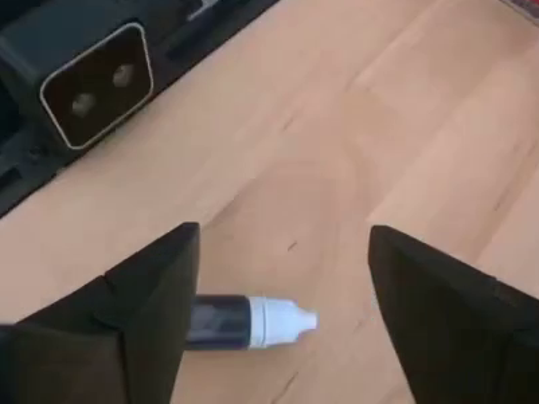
Quick check: fingertips to the white cap, along the approach axis, how far? 2.3 centimetres.
Relative to the gripper, how far over to the left or right is the white cap? Left: 1.0 centimetres.
How much should the hand move up or down, in its own frame, to line up with the white cap? Down: 4.5 centimetres.
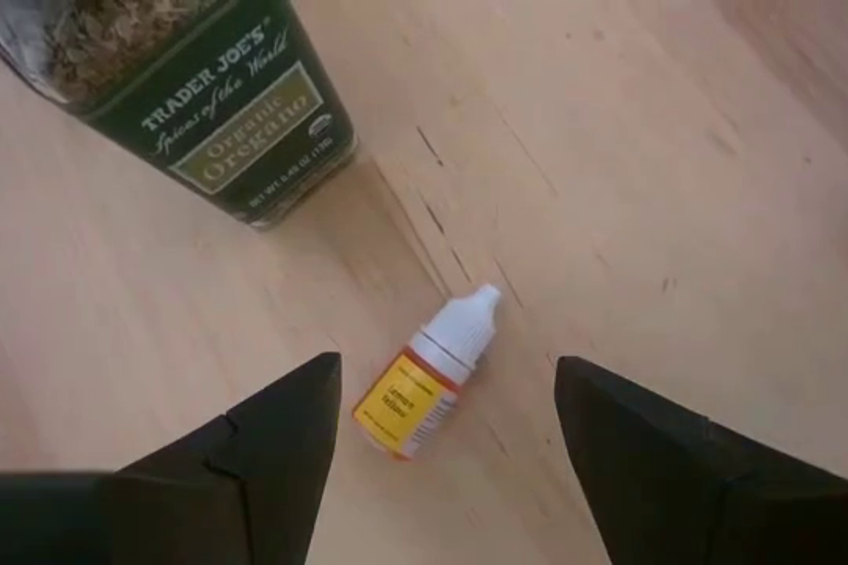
Quick check: fingertips to the orange-labelled bottle located at (423, 385), along the approach axis, how far? 1.0 centimetres.
Relative to the gripper, how far over to the left or right is the orange-labelled bottle located at (423, 385)? Left: 0.8 centimetres.
How much should the hand move up or down, in its own frame, to line up with the oregano jar located at (181, 102)? Up: 5.4 centimetres.
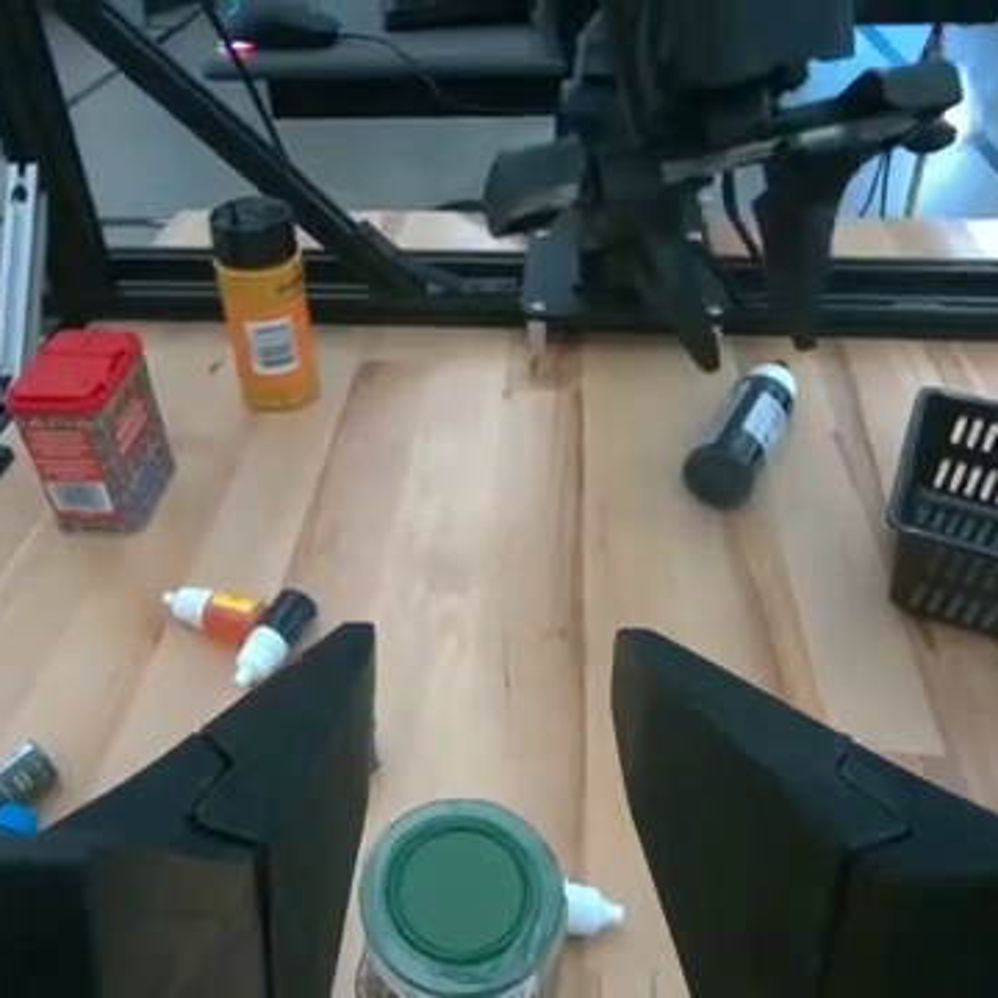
Quick check: fingertips to the green-lidded jar, along the approach axis, how far? 5.6 centimetres.
Relative to the gripper, how far over to the left or right is the dark bottle? Right: 14.3 centimetres.
How much should the hand move up or down, in its own frame, to line up with the green-lidded jar? Down: 9.1 centimetres.
